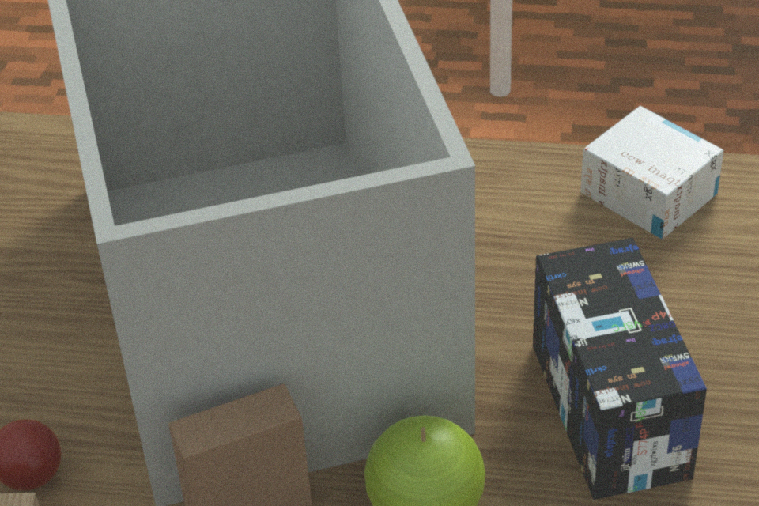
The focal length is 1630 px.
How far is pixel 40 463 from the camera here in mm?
967

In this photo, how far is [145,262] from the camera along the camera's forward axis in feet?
2.76

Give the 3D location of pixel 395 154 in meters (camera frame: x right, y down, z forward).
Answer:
(0.010, -0.061, 1.018)

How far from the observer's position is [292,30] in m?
1.13

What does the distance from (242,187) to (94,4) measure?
180mm

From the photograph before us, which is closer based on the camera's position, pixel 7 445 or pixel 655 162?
pixel 7 445

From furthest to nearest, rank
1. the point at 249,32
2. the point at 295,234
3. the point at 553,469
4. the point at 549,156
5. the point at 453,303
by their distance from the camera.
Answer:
1. the point at 549,156
2. the point at 249,32
3. the point at 553,469
4. the point at 453,303
5. the point at 295,234

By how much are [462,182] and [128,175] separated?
1.270 ft

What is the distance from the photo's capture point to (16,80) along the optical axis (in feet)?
7.55

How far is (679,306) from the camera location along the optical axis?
42.49 inches

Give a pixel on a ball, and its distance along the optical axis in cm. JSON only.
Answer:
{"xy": [28, 455], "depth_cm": 96.3}

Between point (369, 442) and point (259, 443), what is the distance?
0.11m

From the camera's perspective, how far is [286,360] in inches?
36.22

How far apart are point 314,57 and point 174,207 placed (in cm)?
14.7

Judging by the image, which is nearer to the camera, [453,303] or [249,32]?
[453,303]

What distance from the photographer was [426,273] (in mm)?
901

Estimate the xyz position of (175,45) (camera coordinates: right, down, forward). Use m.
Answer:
(-0.139, -0.141, 1.109)

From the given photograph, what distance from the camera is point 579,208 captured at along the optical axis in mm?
1151
